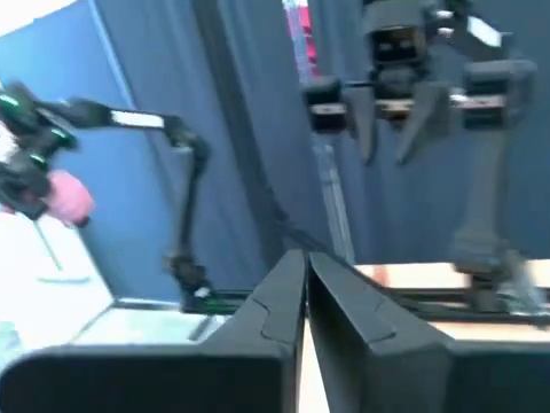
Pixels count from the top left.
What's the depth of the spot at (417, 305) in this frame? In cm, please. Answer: 70.4
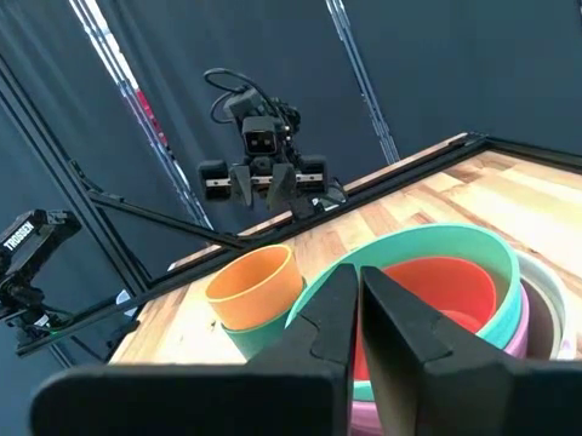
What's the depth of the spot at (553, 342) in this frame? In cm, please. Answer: 21.0
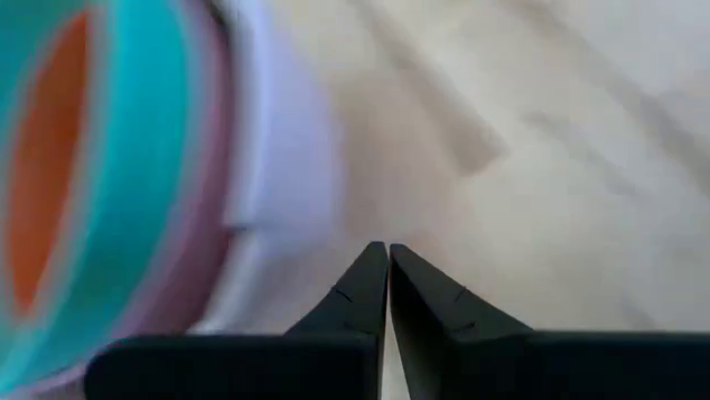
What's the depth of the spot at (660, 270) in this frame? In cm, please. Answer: 12.4
